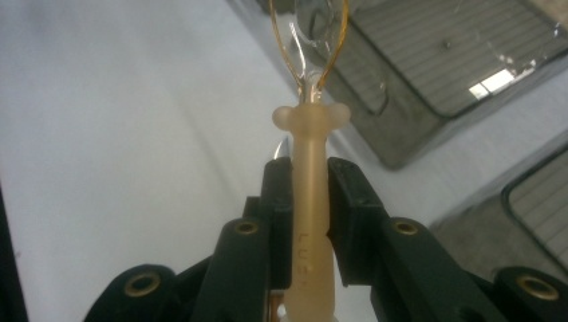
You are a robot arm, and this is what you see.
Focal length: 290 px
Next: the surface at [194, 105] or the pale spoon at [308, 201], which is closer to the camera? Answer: pale spoon at [308, 201]
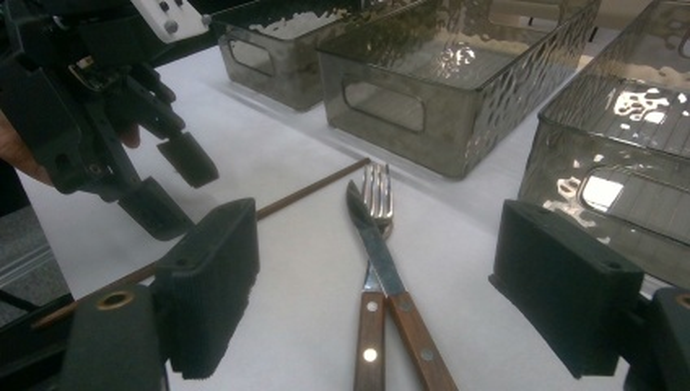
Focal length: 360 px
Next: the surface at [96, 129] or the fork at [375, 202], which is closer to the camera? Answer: surface at [96, 129]
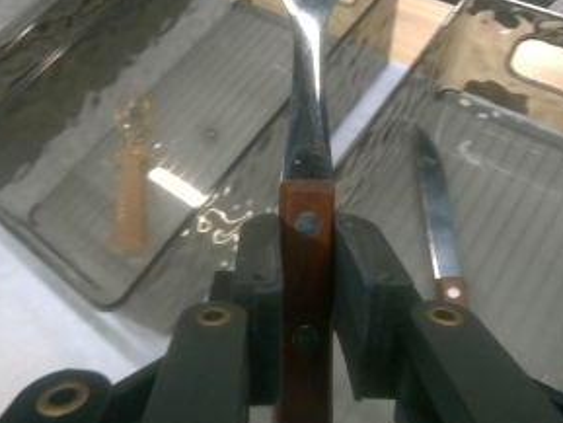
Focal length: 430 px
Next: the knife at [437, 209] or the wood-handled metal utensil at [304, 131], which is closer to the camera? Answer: wood-handled metal utensil
